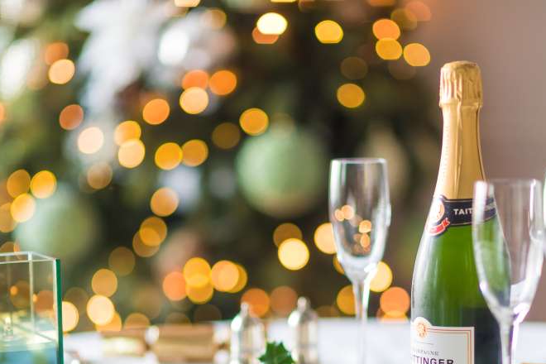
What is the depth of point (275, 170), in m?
2.121
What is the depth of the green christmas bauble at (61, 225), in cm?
222.9
